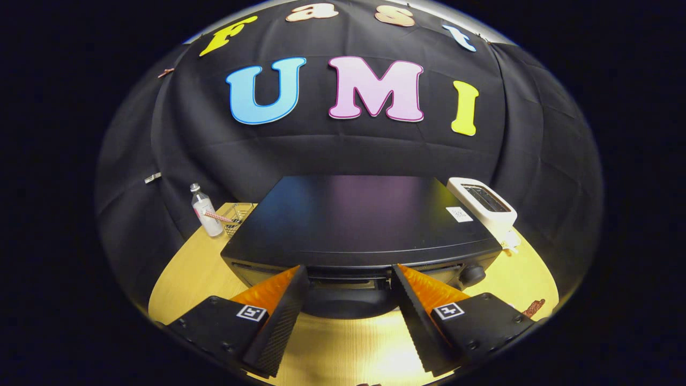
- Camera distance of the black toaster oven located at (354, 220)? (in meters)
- Maybe 0.197 m.
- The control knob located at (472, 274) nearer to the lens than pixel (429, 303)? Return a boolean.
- False
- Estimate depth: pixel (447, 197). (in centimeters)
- Roughly 24.7 cm from the viewpoint.
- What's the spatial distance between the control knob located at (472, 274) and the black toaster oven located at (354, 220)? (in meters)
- I'd say 0.160 m.
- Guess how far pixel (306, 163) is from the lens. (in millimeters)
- About 657 mm from the camera.
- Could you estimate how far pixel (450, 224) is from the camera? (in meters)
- Its depth is about 0.184 m.
